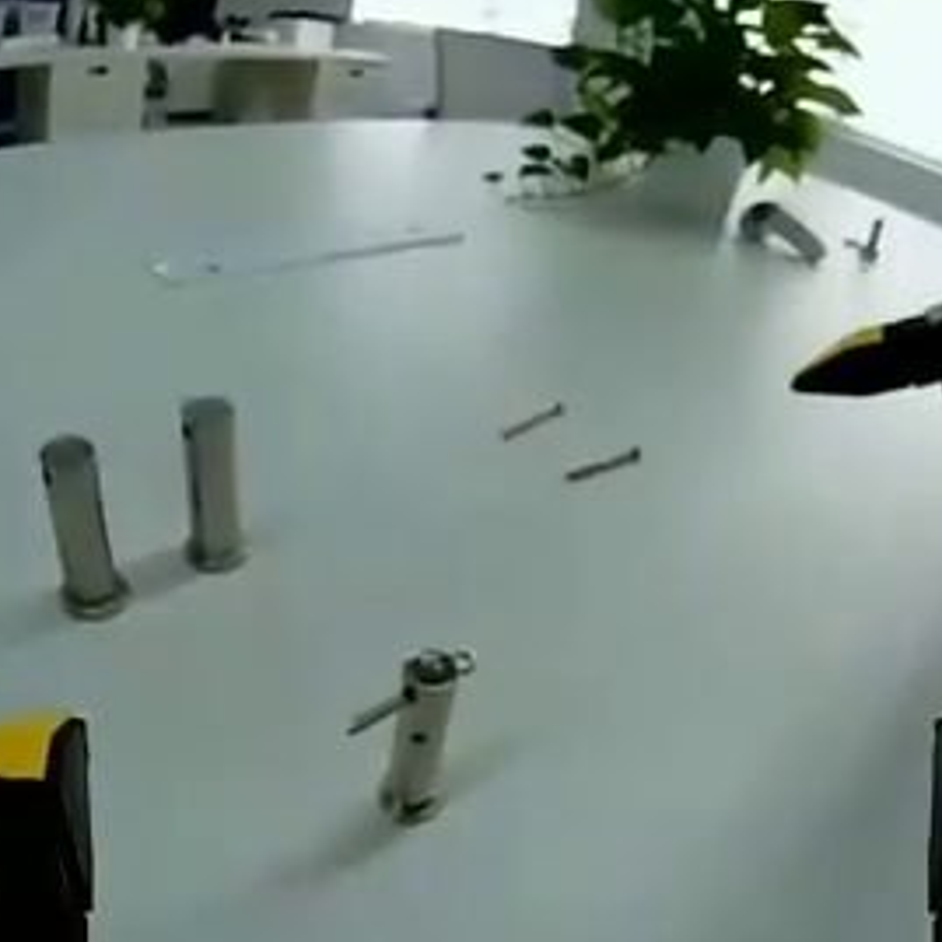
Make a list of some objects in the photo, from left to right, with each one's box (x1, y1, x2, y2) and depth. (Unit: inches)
- white storage bin: [18, 0, 63, 39], 141.8 in
- metal cylinder: [42, 434, 130, 620], 8.9 in
- metal cylinder: [182, 396, 245, 574], 10.2 in
- metal cylinder: [378, 651, 473, 823], 7.2 in

